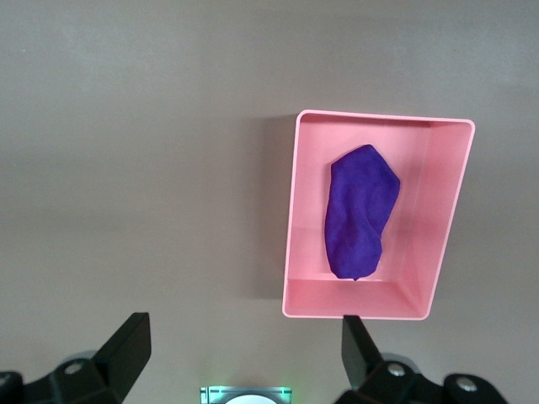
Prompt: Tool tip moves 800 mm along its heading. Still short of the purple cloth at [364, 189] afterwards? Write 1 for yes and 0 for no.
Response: 0

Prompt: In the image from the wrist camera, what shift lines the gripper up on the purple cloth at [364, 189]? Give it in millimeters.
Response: right 166; up 39

